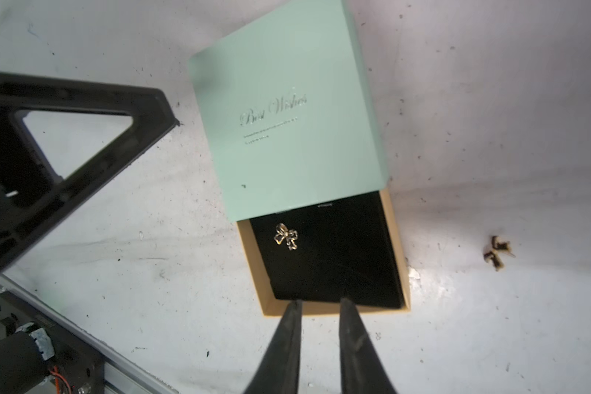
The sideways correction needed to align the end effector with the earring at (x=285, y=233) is 0.024 m left.
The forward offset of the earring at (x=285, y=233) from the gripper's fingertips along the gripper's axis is 0.057 m.
